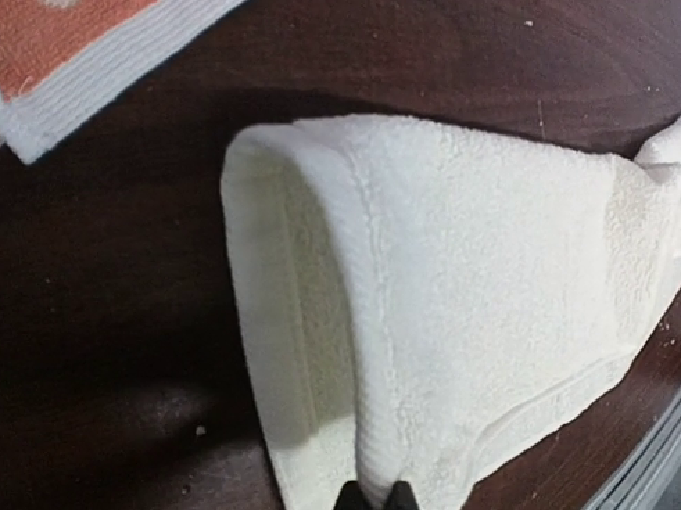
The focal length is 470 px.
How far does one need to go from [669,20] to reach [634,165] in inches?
8.63

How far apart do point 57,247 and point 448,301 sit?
0.106 meters

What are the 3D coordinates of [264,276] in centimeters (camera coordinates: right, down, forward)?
(-1.8, 0.5, 11.0)

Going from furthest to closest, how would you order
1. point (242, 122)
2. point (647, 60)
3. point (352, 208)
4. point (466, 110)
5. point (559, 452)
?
point (647, 60) → point (559, 452) → point (466, 110) → point (242, 122) → point (352, 208)

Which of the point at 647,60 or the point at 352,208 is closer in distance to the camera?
the point at 352,208

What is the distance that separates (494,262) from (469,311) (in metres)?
0.019

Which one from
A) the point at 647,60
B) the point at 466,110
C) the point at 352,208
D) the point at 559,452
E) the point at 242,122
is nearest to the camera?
the point at 352,208

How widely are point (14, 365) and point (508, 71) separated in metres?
0.186

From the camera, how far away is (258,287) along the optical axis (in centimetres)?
11.0

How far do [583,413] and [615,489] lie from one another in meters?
0.130

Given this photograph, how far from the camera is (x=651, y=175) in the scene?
0.765 ft

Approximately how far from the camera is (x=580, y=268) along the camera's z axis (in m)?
0.187

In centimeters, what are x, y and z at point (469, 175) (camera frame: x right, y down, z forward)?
(3.9, -2.4, 13.7)

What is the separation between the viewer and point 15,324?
8.2 centimetres

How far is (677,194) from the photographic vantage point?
0.256m

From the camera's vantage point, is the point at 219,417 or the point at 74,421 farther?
the point at 219,417

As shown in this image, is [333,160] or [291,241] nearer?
[333,160]

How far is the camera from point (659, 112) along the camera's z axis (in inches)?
10.84

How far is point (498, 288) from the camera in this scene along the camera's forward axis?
152 millimetres

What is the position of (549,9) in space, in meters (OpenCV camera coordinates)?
(0.097, -0.116, 0.183)

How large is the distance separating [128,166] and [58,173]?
16mm

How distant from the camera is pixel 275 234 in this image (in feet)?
0.359

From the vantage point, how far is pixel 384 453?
0.081 m
